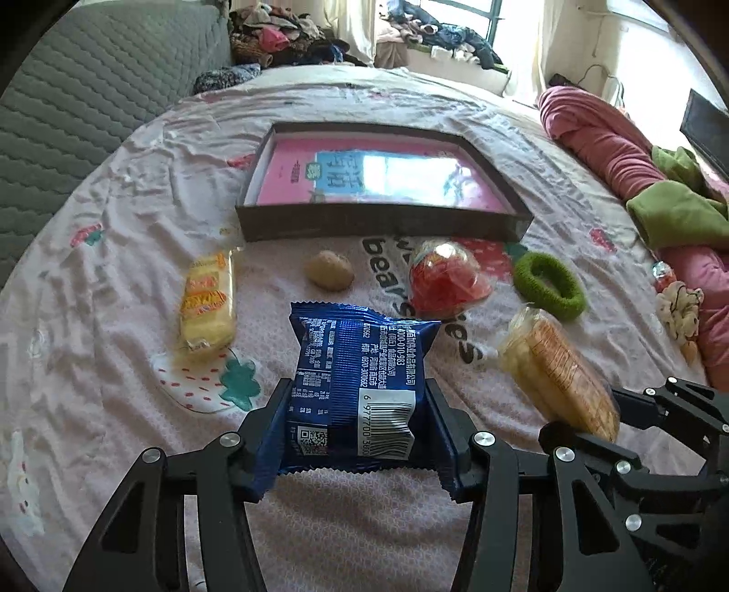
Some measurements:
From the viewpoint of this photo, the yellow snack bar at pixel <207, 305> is 6.5 in away.
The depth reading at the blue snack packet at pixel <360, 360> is 4.3 in.
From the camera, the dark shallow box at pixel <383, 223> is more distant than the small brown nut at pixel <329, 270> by 1.7 in.
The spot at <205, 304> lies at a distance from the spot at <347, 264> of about 4.3 in.
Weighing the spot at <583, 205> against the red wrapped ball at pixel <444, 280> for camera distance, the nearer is the red wrapped ball at pixel <444, 280>.
